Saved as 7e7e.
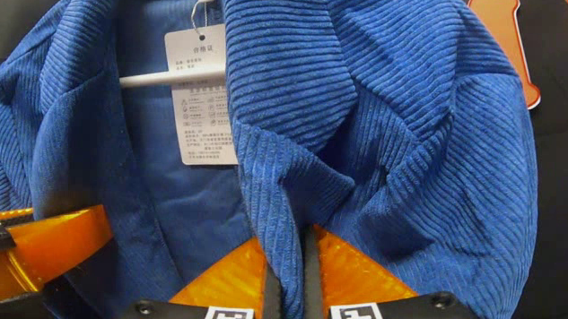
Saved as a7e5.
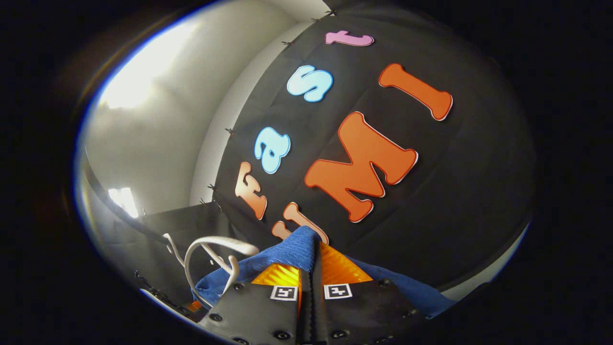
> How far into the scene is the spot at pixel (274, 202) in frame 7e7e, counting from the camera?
11.0 centimetres.
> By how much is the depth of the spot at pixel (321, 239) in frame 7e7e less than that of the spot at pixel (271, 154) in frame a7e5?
62.5 centimetres.
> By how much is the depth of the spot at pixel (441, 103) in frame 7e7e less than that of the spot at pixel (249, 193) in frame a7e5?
73.1 centimetres.
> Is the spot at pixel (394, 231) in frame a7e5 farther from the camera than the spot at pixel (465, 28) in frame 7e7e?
Yes.
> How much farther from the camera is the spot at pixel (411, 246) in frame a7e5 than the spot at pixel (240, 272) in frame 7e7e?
36.2 centimetres.
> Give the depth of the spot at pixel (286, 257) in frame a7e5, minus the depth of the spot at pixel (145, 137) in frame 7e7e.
-7.4 centimetres.
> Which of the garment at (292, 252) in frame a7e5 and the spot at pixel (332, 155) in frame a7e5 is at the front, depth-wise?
The garment at (292, 252) in frame a7e5.
